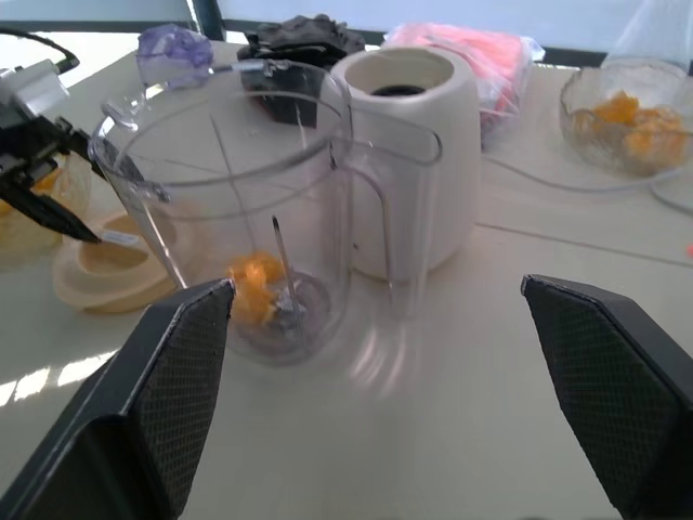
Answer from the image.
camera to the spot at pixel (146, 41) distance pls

About 68.8 centimetres.

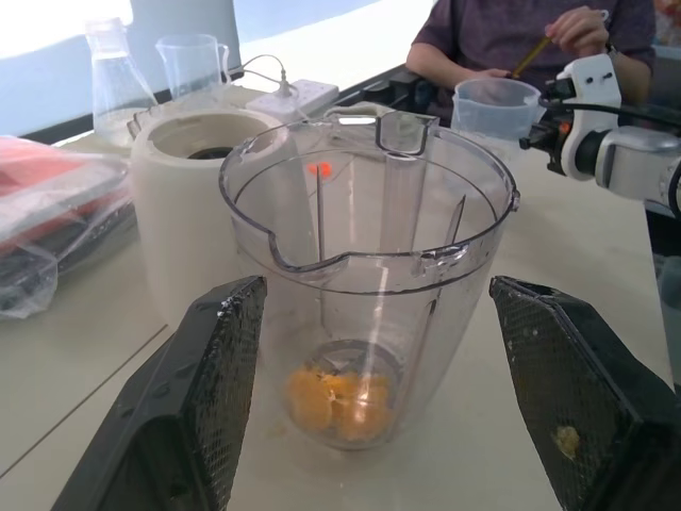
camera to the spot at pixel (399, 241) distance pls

About 26.6 centimetres.

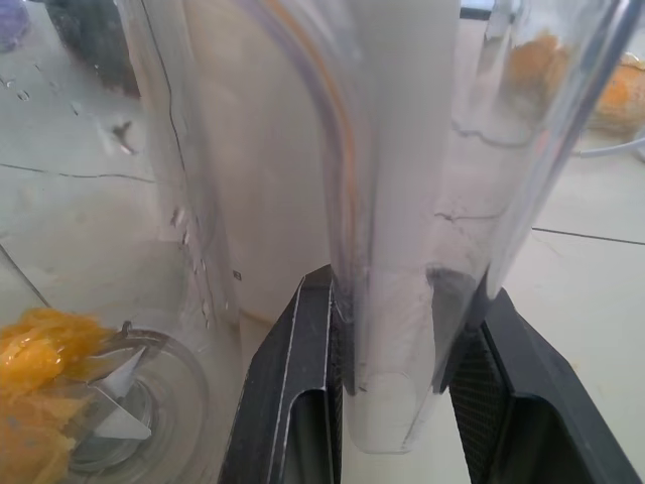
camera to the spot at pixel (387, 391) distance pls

About 7.9 centimetres.

